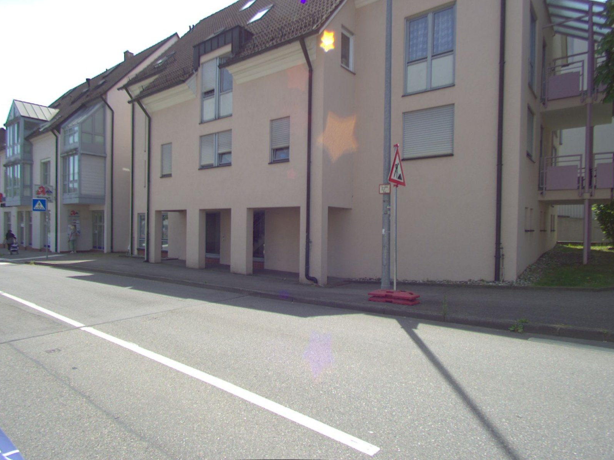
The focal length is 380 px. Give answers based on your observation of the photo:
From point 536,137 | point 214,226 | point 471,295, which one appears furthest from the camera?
point 214,226

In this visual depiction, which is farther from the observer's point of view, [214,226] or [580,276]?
[214,226]

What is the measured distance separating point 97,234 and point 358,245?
1910 centimetres

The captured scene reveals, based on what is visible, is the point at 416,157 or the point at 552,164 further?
the point at 552,164

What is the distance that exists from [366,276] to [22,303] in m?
8.75

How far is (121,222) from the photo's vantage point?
76.7 ft

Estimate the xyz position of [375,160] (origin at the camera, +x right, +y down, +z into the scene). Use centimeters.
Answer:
(210, -207, 1187)

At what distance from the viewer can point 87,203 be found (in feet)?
78.9

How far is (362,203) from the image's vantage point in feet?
39.9

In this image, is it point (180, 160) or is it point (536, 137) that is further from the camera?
point (180, 160)

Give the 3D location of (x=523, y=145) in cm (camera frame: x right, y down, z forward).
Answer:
(546, -208, 1007)

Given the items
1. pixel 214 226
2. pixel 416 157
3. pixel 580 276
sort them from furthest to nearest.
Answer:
pixel 214 226 → pixel 416 157 → pixel 580 276

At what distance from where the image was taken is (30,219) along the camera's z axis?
26.1 metres

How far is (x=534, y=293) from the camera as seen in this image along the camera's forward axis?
26.2ft

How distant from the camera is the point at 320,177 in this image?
11.0 metres

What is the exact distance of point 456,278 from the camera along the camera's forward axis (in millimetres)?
10329

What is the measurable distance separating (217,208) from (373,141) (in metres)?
7.57

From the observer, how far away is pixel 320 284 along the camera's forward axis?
1038 centimetres

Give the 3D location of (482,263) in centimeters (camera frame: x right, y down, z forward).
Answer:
(449, 84, 1014)

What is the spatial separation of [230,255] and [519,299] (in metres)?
11.1

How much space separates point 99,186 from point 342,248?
56.3 ft

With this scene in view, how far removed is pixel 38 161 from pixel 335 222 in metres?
22.8

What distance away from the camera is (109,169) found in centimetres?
2277
